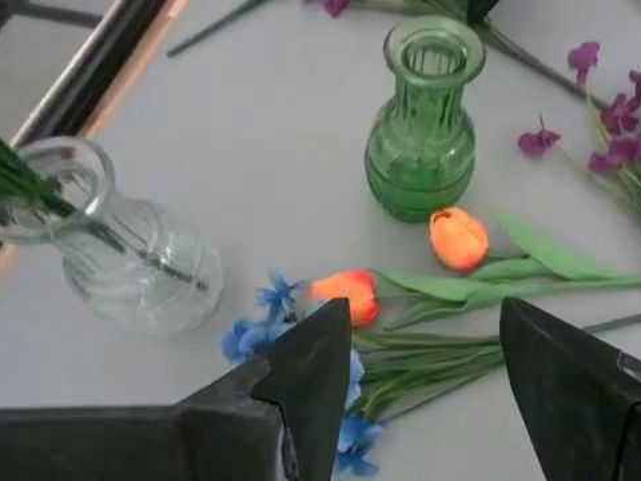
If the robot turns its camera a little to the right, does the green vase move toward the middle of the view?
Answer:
Yes.
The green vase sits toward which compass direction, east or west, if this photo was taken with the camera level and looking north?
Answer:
East.
